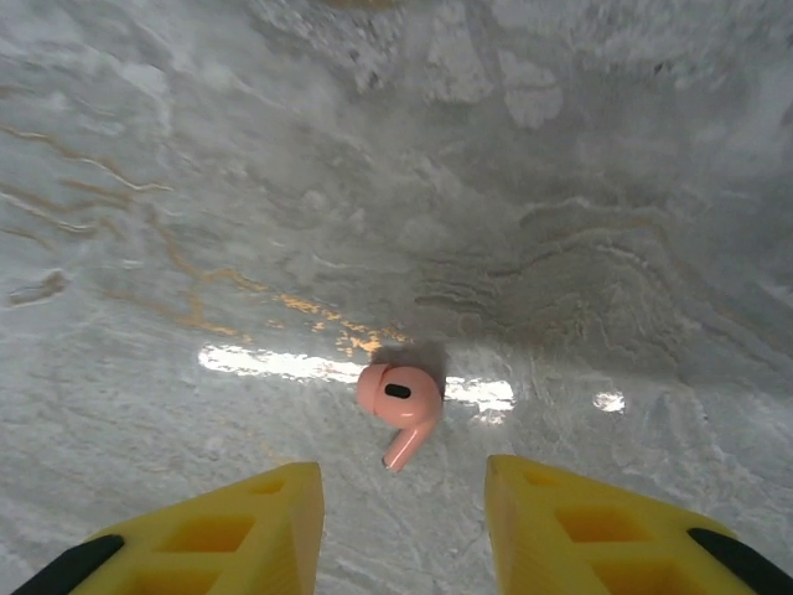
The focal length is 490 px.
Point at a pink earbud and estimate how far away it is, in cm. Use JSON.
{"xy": [403, 396], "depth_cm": 11.5}
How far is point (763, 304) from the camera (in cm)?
10.4
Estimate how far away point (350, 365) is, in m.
0.130
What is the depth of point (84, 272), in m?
0.139
